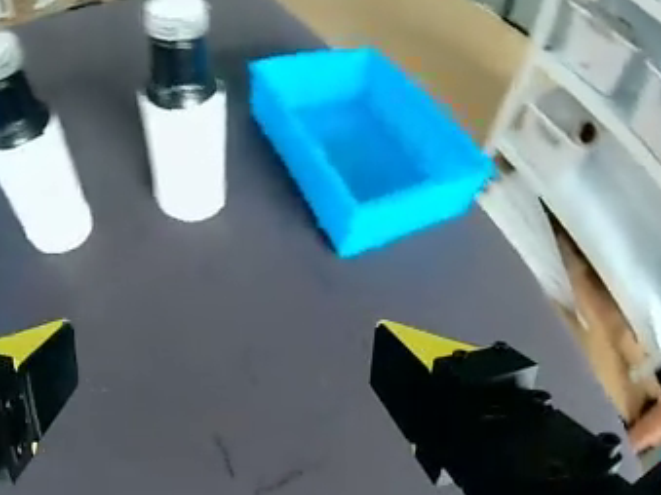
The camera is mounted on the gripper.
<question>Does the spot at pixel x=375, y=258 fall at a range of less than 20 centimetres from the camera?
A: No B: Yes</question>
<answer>A</answer>
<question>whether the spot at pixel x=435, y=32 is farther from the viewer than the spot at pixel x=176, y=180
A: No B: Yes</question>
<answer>B</answer>
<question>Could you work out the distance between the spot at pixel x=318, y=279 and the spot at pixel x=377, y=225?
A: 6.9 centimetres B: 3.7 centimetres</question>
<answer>A</answer>
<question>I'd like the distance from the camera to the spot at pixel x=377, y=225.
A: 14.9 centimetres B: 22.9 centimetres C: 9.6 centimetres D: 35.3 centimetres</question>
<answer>D</answer>
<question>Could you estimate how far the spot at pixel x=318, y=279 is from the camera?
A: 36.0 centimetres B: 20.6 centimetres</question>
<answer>A</answer>
